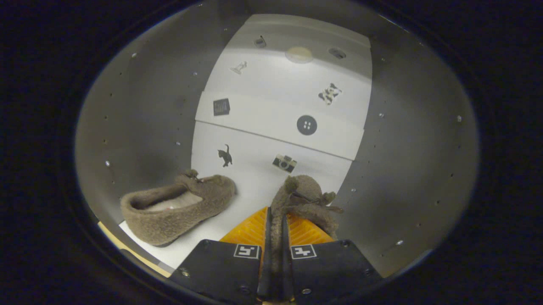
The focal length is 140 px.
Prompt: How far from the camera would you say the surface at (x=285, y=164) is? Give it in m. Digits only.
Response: 0.259

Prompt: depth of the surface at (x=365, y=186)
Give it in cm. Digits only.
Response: 18.2

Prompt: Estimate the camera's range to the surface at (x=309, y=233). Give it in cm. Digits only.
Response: 9.3

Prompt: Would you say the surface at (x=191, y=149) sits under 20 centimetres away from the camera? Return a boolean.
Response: False

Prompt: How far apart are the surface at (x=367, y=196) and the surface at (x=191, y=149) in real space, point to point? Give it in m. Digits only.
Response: 0.359

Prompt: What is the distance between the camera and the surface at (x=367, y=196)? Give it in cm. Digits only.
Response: 17.0

